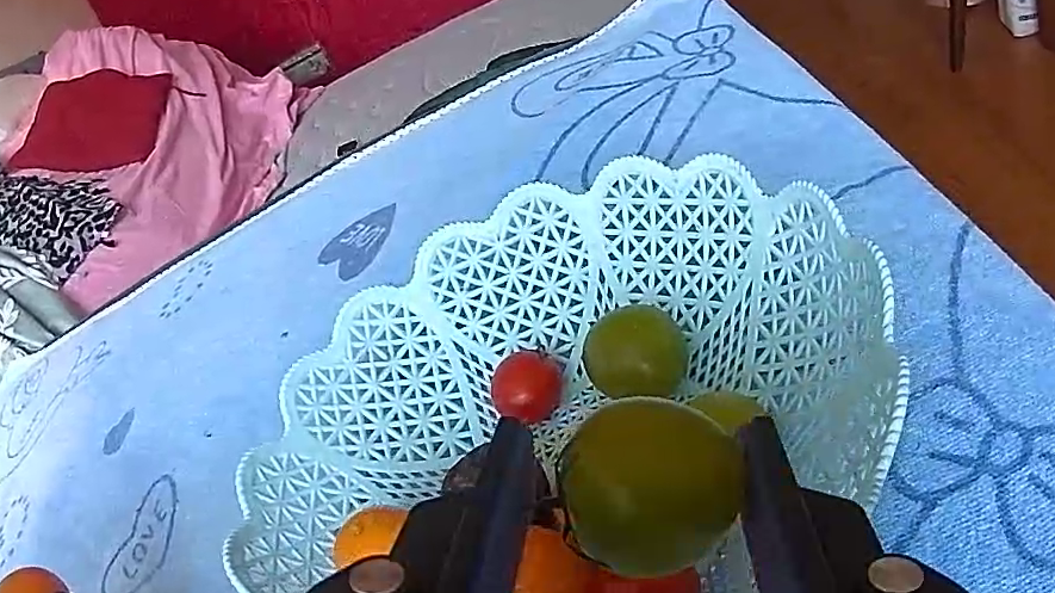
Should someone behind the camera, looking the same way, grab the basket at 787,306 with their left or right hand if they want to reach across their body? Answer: Left.
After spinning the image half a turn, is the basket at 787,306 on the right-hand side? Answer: No.
